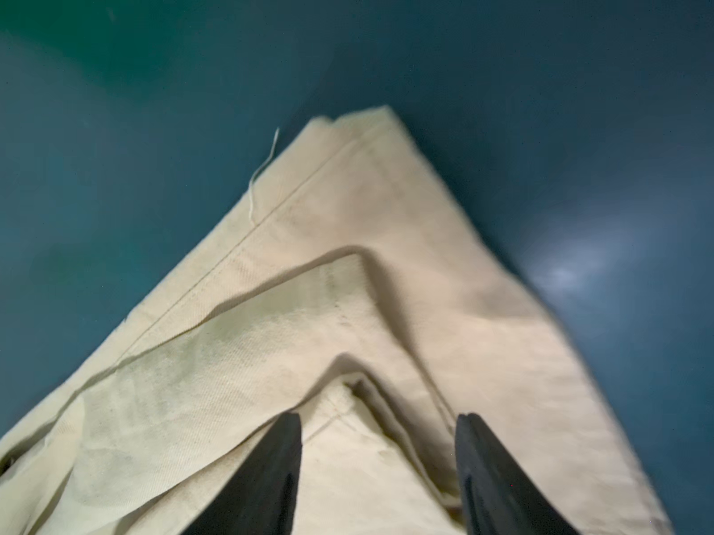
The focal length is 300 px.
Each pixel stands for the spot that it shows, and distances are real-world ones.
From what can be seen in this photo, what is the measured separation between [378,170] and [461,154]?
32 millimetres

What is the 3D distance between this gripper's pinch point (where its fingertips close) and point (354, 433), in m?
0.065

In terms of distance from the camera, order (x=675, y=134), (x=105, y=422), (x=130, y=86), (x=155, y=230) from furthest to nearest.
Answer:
(x=105, y=422) → (x=155, y=230) → (x=130, y=86) → (x=675, y=134)

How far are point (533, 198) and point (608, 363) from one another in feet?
0.232

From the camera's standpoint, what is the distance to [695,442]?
117mm

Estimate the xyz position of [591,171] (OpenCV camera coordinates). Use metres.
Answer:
(0.080, -0.030, 0.099)

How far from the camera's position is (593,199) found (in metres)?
0.102

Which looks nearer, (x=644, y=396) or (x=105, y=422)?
(x=644, y=396)

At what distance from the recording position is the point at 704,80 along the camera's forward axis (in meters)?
0.084

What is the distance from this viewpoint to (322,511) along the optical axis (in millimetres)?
191

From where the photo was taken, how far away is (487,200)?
0.112m

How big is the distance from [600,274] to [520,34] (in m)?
0.082

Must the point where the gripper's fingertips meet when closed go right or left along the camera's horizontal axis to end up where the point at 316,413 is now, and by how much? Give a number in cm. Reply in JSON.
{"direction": "left", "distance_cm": 2.4}

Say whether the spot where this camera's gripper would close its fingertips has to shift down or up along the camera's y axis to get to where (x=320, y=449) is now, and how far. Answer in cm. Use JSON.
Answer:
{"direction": "down", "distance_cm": 4.4}

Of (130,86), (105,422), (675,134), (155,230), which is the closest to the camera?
(675,134)

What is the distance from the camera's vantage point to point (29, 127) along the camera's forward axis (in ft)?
0.548

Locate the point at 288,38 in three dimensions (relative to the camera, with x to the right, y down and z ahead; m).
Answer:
(-0.026, -0.081, 0.114)

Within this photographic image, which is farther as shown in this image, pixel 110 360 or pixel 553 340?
pixel 110 360

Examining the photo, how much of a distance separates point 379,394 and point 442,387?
0.104 ft

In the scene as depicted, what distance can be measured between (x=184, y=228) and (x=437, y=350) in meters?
0.141

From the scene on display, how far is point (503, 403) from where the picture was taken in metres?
0.139

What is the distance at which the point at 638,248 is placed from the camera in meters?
0.102

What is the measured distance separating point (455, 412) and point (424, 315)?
5.1 centimetres

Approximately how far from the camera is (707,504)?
124mm

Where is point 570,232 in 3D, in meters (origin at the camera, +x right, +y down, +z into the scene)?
(0.078, -0.012, 0.107)

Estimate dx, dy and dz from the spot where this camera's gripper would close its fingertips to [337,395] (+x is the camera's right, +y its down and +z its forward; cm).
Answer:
(-1.2, 1.0, 5.5)

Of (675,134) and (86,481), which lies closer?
(675,134)
